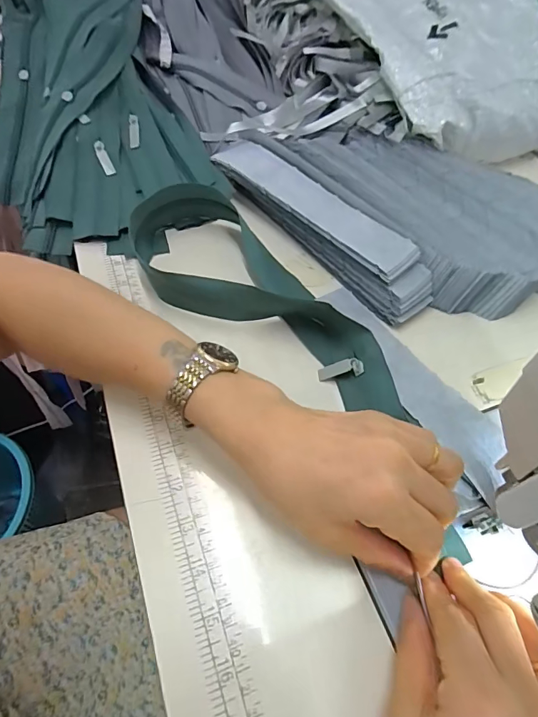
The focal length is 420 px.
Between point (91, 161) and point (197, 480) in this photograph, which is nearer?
point (197, 480)

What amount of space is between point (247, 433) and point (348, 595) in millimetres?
112

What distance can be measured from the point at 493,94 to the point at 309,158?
0.211 meters

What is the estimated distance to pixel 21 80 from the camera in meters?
0.457

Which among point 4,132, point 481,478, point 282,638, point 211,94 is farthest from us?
point 211,94

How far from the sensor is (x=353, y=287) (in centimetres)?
36.5

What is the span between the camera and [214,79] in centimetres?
48.0

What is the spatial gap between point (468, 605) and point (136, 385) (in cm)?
21.5

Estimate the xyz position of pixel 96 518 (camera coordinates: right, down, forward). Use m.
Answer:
(-0.199, 0.185, 0.485)

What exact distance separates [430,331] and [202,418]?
22.6 cm

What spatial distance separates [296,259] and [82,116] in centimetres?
26.7

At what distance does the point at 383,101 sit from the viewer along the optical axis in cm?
43.6

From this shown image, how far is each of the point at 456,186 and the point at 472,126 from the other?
0.091 metres

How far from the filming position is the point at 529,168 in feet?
1.626

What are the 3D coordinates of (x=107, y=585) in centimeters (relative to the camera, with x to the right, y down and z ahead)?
(-16.7, 23.6, 43.8)

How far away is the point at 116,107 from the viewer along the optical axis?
1.454ft

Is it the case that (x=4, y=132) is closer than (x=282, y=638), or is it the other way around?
(x=282, y=638)

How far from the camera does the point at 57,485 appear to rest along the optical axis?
98.9cm

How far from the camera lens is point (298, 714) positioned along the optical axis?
0.213 meters

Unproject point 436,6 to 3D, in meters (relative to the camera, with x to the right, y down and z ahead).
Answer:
(0.192, -0.402, 0.482)

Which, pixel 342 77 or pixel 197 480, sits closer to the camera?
pixel 197 480

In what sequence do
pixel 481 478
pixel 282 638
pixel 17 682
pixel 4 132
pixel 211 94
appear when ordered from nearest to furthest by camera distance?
pixel 282 638 < pixel 481 478 < pixel 17 682 < pixel 4 132 < pixel 211 94

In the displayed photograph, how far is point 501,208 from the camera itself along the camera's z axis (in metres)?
0.382
